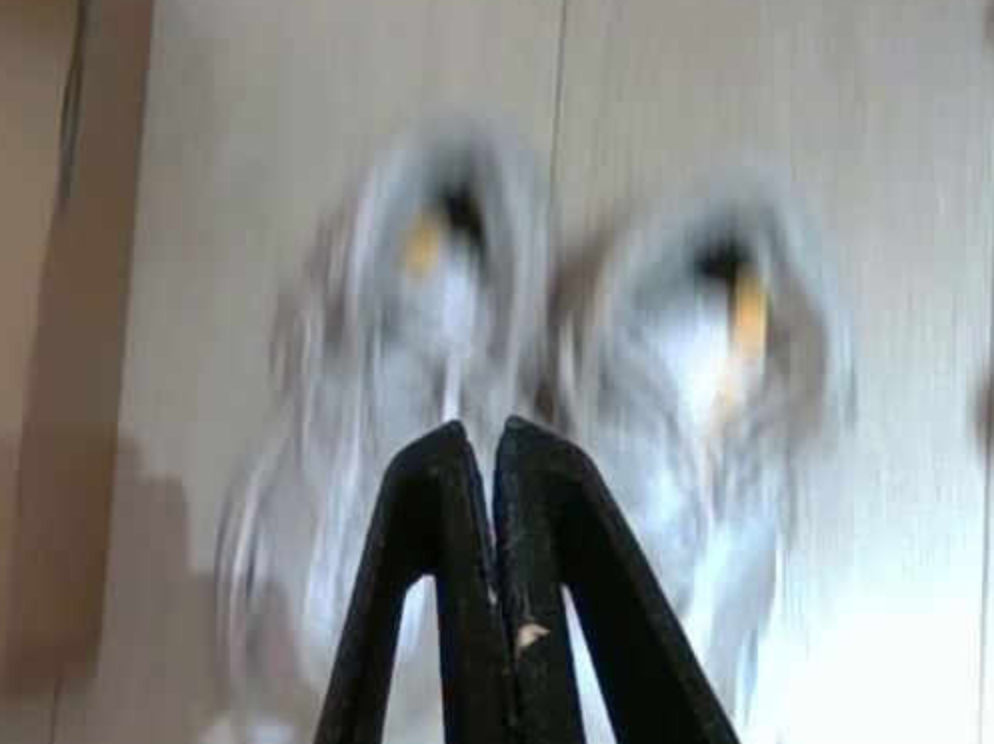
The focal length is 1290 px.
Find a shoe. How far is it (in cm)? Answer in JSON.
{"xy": [423, 289], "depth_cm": 49.7}
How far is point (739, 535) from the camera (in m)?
0.508
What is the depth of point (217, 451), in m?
0.595
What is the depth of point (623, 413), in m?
0.486
